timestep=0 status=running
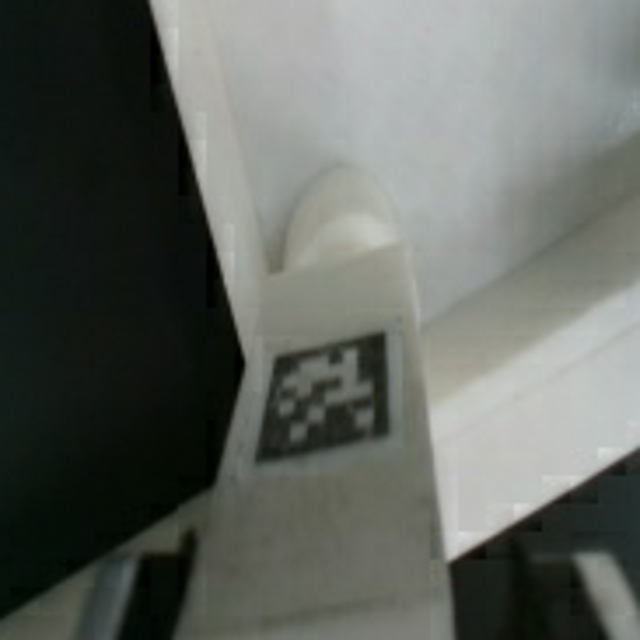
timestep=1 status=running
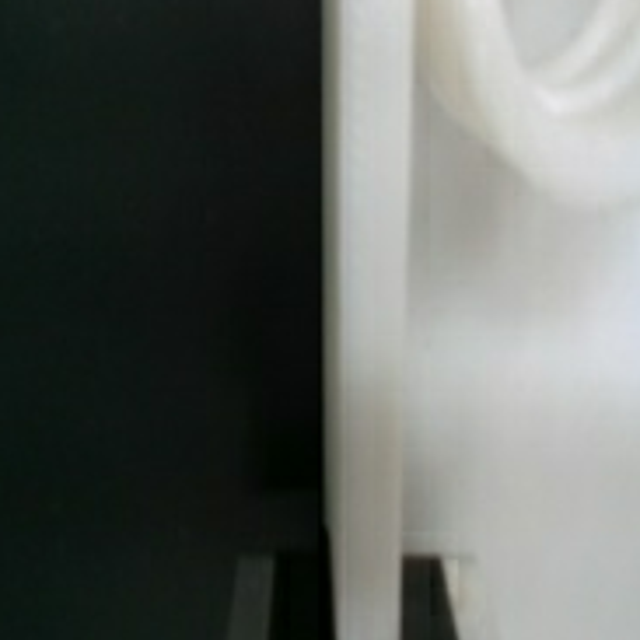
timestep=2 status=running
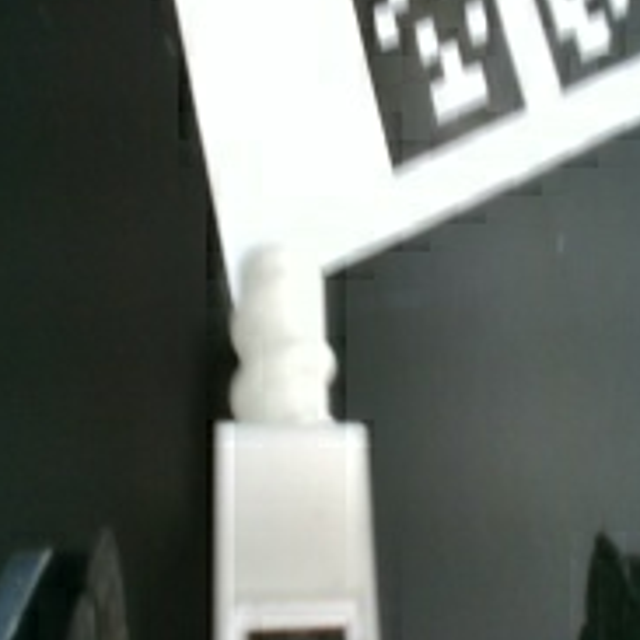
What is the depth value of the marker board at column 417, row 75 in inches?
6.7 inches.
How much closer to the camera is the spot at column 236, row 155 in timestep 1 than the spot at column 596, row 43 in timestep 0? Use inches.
1.7 inches.
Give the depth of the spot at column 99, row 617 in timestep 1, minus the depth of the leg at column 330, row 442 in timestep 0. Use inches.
1.5 inches.
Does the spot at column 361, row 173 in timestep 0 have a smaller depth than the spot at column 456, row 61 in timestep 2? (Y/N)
Y.
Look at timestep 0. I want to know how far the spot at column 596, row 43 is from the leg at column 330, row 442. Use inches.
4.4 inches.
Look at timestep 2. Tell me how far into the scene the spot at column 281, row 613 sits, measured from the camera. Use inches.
4.1 inches.
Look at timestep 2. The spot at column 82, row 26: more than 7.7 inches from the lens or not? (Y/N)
N.
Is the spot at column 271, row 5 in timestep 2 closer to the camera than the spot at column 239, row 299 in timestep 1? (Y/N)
N.
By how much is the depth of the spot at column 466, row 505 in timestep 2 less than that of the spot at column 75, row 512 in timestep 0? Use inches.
1.0 inches.
